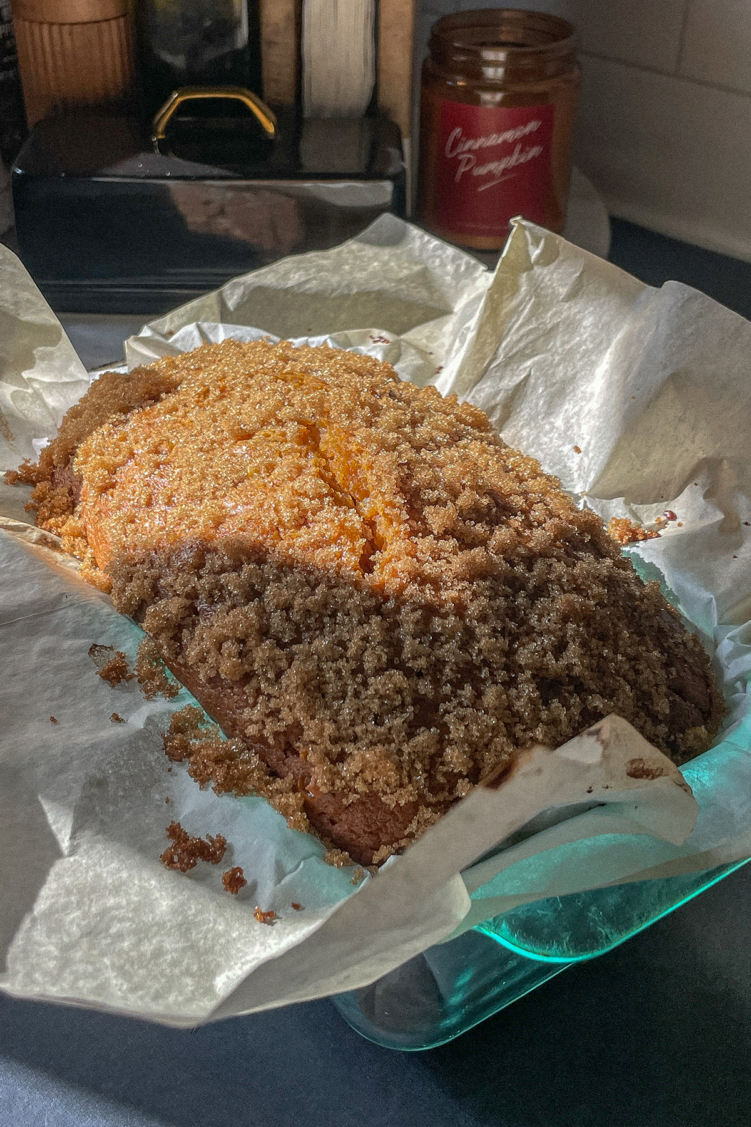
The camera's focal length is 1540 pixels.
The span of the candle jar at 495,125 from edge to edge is six centimetres.
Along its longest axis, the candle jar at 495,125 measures ten centimetres.
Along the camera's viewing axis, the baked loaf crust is forty-four centimetres out.
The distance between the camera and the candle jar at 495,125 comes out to sixty-two centimetres.
